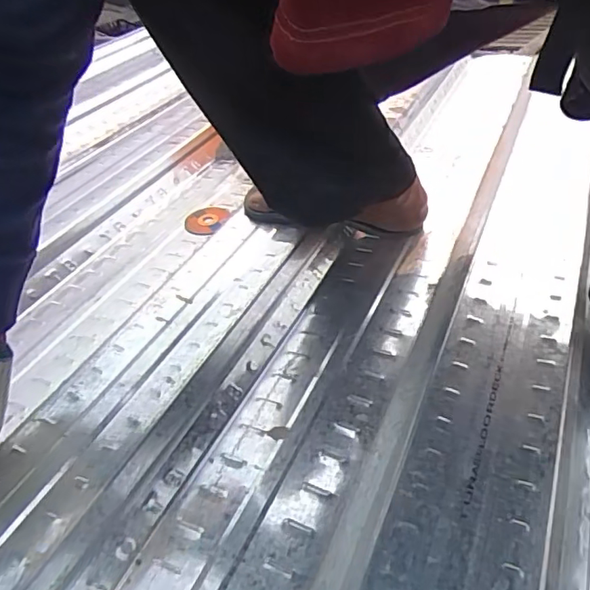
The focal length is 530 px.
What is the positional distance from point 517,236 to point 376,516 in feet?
1.303

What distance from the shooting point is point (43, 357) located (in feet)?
2.066

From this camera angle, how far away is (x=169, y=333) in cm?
58.1

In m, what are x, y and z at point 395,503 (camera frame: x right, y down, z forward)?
(0.079, 0.161, 0.416)

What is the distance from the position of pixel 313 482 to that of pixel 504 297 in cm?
28.1

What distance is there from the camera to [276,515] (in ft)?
1.504

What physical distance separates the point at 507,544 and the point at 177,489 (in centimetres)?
28.1

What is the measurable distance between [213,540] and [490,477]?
23.3 cm

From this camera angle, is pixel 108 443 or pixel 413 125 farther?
pixel 413 125

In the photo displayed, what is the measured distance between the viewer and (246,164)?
1.933ft

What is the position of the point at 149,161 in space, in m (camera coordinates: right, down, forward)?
(-0.249, -0.230, 0.909)

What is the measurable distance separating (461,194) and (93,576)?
2.317ft

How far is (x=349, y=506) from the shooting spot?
46.4 cm

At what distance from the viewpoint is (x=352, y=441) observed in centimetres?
50.9

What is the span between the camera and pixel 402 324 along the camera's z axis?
617 millimetres

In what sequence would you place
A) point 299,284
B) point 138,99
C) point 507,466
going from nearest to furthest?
point 507,466 → point 299,284 → point 138,99

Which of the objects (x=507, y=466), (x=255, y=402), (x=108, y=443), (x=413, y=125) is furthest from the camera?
(x=413, y=125)

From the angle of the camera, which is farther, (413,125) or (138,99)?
(138,99)

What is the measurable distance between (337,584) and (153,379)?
10.03 inches

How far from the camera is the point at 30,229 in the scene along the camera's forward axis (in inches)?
17.57

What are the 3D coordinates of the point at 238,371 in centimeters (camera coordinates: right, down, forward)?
(-5.9, 8.0, 57.1)

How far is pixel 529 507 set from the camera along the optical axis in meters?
0.401

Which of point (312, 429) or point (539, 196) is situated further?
point (539, 196)
